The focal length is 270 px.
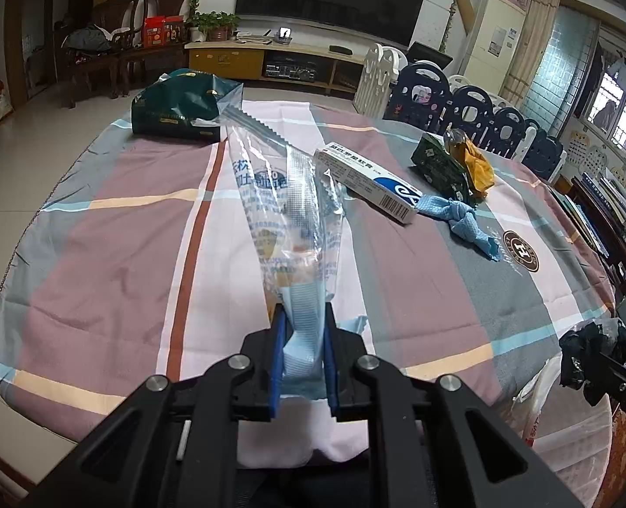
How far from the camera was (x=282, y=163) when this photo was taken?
123 mm

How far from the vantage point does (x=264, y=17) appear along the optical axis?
65.61 inches

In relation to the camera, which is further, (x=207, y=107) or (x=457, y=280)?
(x=207, y=107)

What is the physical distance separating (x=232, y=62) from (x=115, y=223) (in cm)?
212.3

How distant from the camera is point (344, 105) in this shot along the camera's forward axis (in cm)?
194.4

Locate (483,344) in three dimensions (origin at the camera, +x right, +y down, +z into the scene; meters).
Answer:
(0.161, 0.087, 0.205)

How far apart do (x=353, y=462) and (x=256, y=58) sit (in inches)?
91.33

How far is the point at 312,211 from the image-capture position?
0.379 feet

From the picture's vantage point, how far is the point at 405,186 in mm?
299

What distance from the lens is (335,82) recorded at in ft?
6.436

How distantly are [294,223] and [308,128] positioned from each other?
35.1cm

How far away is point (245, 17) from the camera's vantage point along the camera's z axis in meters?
1.635

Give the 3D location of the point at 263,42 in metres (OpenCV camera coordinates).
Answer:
(-0.371, -1.652, 1.598)

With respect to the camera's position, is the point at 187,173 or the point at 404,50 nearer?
the point at 187,173

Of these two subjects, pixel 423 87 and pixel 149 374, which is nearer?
pixel 149 374

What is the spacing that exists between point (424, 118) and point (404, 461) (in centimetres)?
173.7

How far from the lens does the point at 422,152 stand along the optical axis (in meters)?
0.365

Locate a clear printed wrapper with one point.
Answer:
(284, 208)
